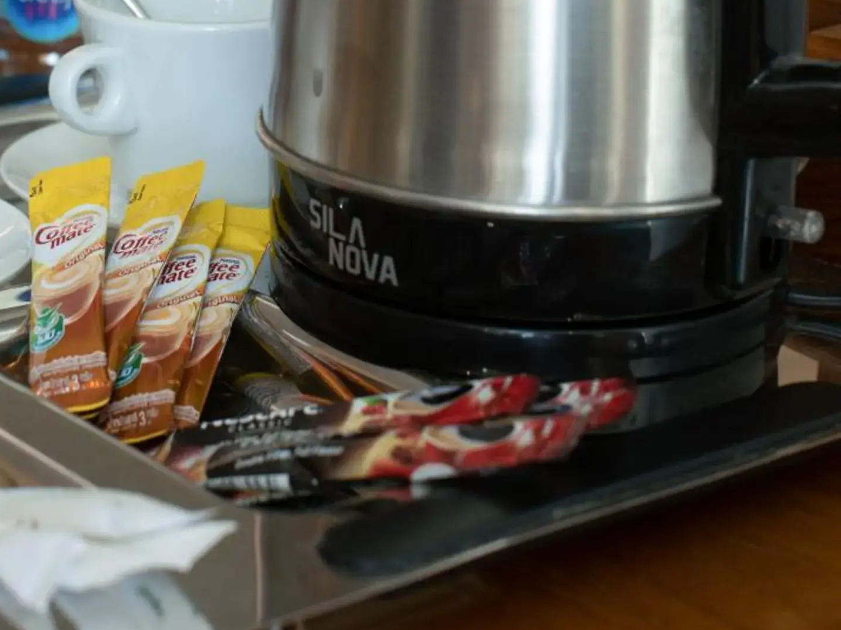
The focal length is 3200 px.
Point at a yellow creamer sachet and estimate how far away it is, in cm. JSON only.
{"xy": [69, 285], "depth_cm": 102.9}
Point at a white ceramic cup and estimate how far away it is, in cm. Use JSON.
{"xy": [177, 74], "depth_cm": 114.3}
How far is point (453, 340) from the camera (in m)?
0.975
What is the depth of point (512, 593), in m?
0.918
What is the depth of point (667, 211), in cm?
95.3
